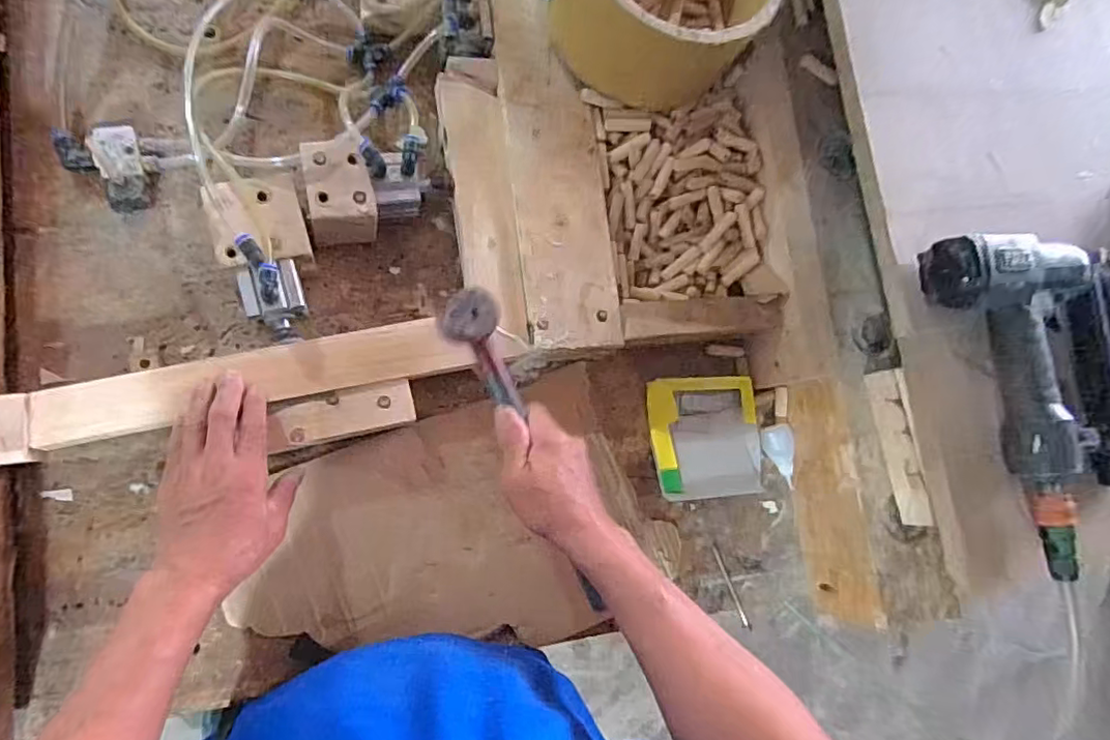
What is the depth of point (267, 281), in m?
0.521
